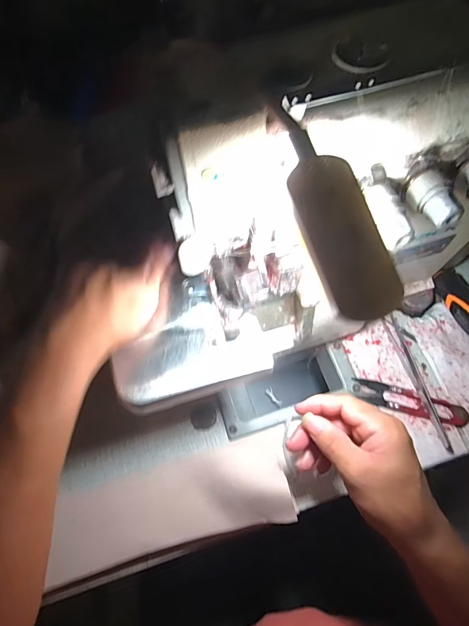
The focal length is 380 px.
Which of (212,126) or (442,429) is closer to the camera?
(212,126)

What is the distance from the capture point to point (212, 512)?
12.43 inches

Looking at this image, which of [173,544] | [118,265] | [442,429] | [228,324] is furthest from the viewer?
[442,429]

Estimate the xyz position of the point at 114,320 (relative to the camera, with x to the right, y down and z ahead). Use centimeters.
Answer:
(-8.0, 0.5, 24.7)

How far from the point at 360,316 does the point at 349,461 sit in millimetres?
137

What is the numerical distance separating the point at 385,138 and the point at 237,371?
0.560 feet

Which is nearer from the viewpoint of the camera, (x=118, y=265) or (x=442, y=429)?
(x=118, y=265)

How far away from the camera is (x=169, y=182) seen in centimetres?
19.2

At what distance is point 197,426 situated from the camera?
36.3 cm

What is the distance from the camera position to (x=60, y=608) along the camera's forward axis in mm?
528

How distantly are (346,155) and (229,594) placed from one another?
1.653 feet

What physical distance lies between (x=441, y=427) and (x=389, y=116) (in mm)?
280

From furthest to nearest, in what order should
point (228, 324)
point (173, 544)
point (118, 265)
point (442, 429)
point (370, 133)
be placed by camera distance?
point (442, 429), point (173, 544), point (228, 324), point (118, 265), point (370, 133)

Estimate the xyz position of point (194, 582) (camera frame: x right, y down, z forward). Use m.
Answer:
(-0.050, 0.333, 0.466)

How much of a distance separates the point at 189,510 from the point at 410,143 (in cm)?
31.1

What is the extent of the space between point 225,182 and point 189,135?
0.032 meters

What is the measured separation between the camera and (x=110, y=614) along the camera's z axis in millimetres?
548

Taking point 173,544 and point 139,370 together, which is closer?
point 139,370

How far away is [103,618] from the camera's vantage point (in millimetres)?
542

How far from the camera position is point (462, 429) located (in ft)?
1.194

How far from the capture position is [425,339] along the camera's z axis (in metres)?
0.385

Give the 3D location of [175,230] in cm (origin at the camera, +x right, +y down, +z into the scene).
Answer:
(-3.3, -4.6, 21.1)

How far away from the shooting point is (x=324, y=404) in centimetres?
28.6
